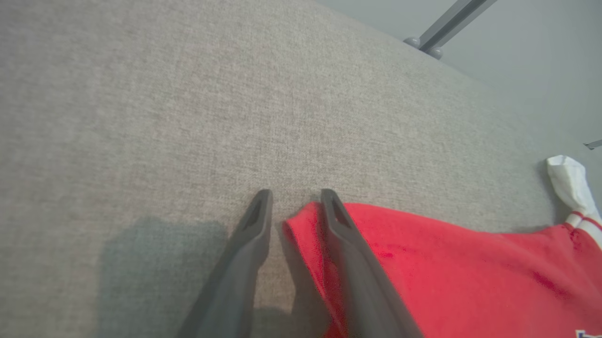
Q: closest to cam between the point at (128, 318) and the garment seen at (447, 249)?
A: The point at (128, 318)
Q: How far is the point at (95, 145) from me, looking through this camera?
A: 0.079 m
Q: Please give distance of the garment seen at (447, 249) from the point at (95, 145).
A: 0.168 m
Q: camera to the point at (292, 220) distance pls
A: 0.095 m
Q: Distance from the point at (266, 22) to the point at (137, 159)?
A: 0.113 m
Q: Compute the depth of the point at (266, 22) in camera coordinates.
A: 0.139 m
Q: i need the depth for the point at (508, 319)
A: 0.124 m
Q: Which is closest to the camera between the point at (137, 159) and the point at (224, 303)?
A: The point at (224, 303)
